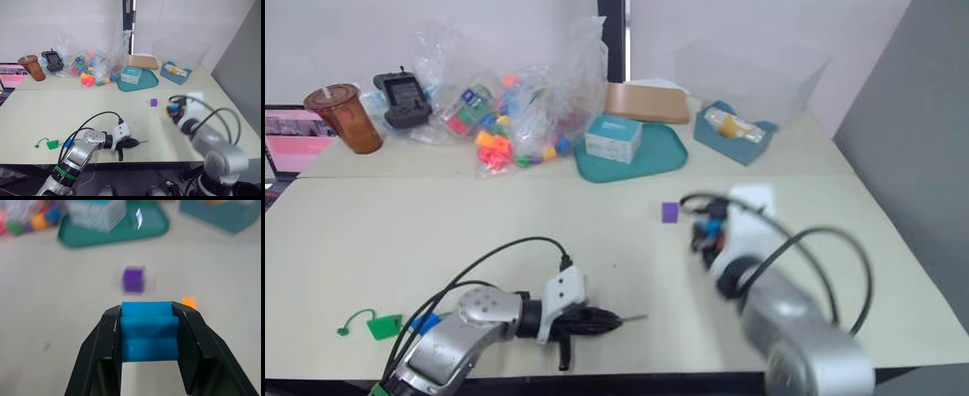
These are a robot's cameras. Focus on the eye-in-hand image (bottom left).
Q1. Need the farther of the spot at (x=140, y=268) and the spot at (x=95, y=343) from the camera.
A1. spot at (x=140, y=268)

Q2. Checking: how far is the spot at (x=152, y=352) from my camera right now in inches? Just the number.
A2. 3.0

Q3. Find the depth of the spot at (x=169, y=313). Use inches. Just the number.
A3. 3.4

Q4. How far back from the lens is the spot at (x=121, y=319) in inches? Just the number.
A4. 3.0

Q5. I need to know if the spot at (x=164, y=303) is closer than 2 in to the camera.
A5. No.

Q6. Please tell me the depth of the spot at (x=137, y=311) as seen from the camera. Use inches. Just the number.
A6. 3.3

